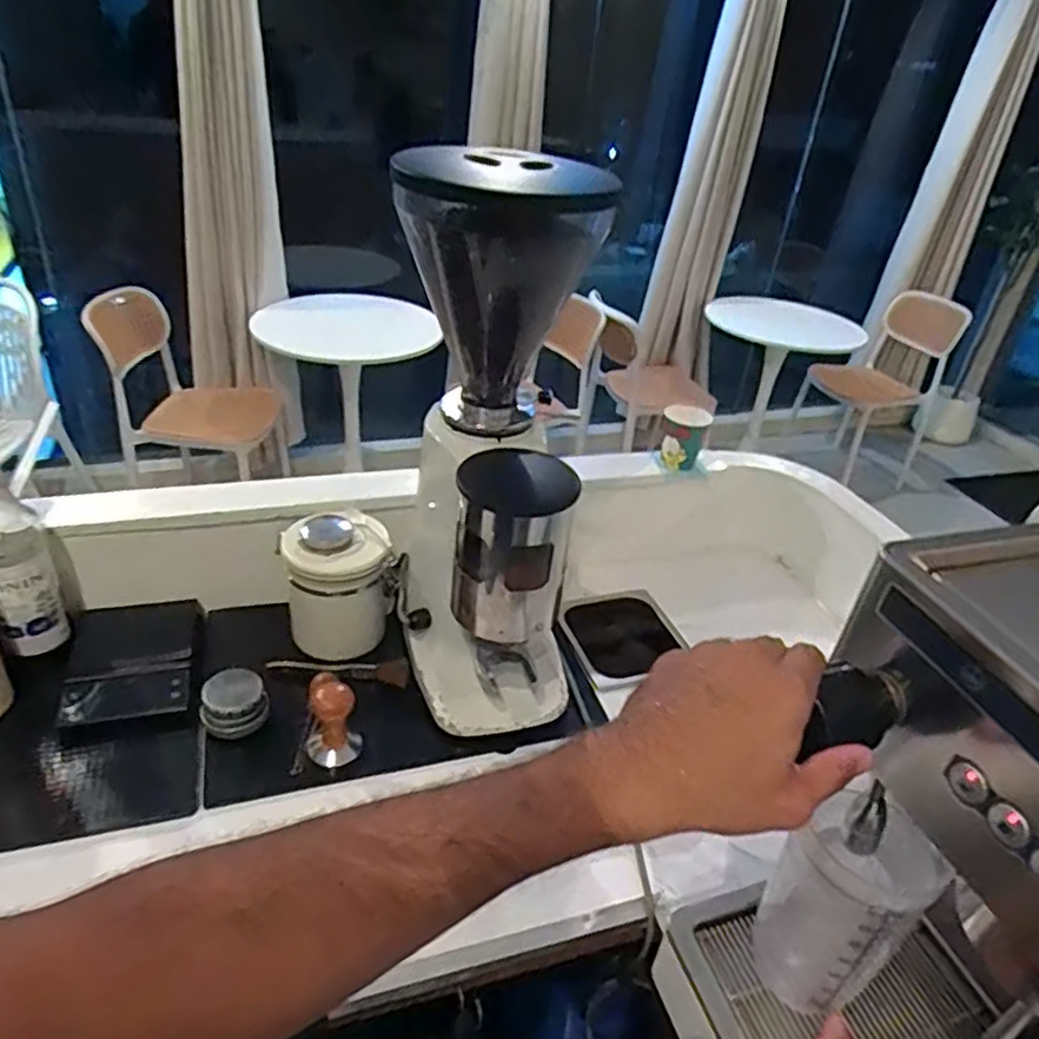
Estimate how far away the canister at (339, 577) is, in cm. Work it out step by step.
Edge pixels: (339, 511), (339, 663)
Physical size ≈ 18.9 cm
Apparent size = 663 - 511 = 152 px
Focal length ≈ 740 px
Depth = focal length · physical size / apparent size = 740 · 18.9 / 152 = 92.0 cm
